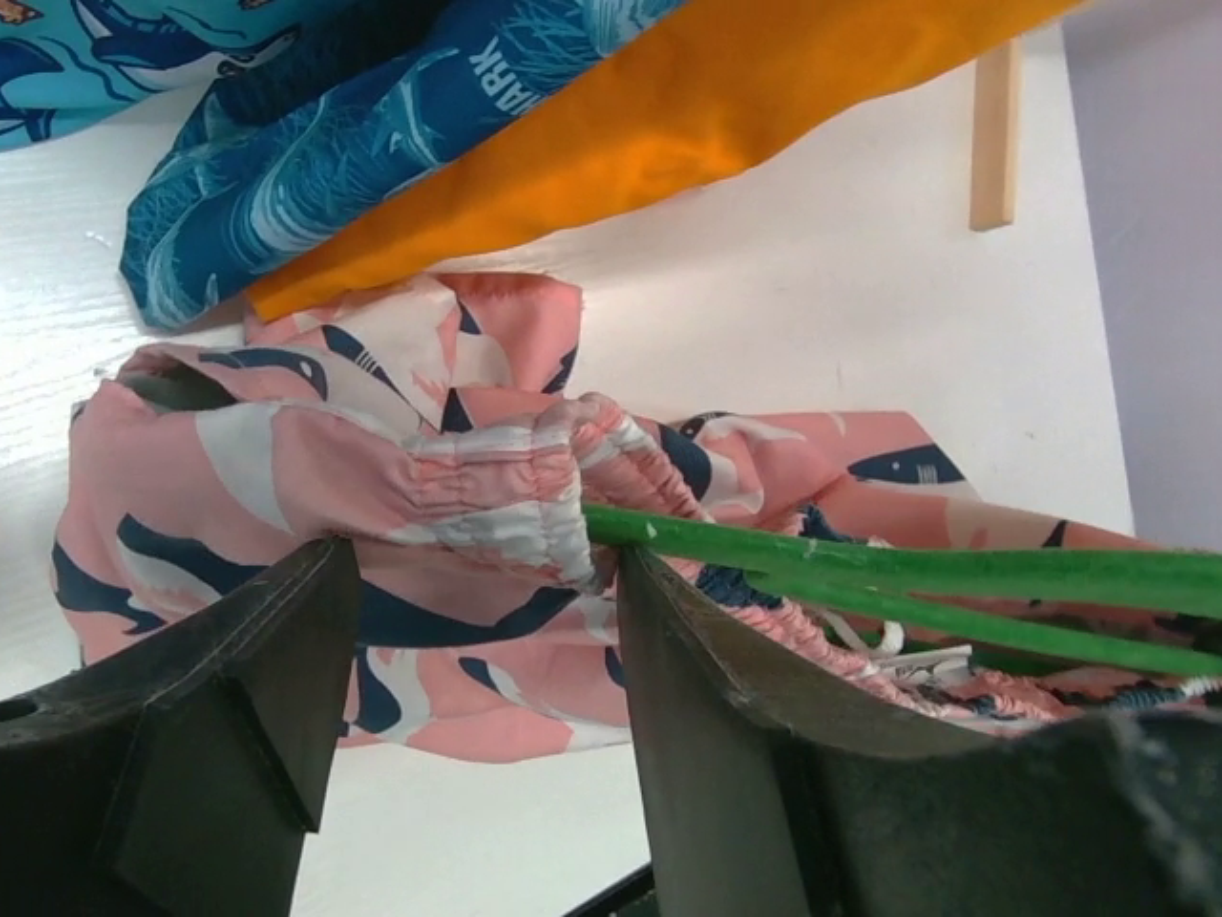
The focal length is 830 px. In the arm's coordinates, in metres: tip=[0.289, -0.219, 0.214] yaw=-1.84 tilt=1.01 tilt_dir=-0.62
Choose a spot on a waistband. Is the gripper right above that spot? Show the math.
Waistband: pixel (527, 501)
Where the gripper would land: (483, 560)
Gap right in the picture ≈ -0.002 m
Gap up in the picture ≈ 0.011 m
Picture right, in the arm's axes = (cos(yaw), sin(yaw)) = (cos(-1.84), sin(-1.84)) = (-0.266, -0.964)
Picture up, in the arm's axes = (-sin(yaw), cos(yaw)) = (0.964, -0.266)
Move = gap right * picture right + gap up * picture up = -0.002 * (-0.266, -0.964) + 0.011 * (0.964, -0.266) = (0.011, -0.001) m
Goal = tip + move = (0.289, -0.219) + (0.011, -0.001) = (0.300, -0.220) m
Length of the move = sqrt(0.011^2 + (-0.001)^2) = 0.011 m
Lined up (within 0.02 m)? 0.011 < 0.02, so yes
